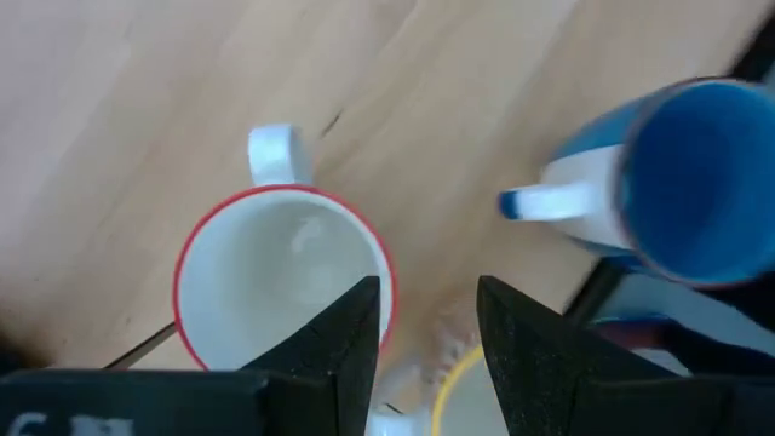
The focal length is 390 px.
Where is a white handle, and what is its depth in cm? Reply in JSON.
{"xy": [539, 201], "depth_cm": 18.1}
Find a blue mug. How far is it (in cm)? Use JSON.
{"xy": [676, 147], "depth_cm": 19.3}
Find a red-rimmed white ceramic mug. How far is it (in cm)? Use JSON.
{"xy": [281, 248], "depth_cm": 25.3}
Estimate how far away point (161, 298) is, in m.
0.29
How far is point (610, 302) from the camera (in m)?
0.31
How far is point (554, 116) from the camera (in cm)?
26.1
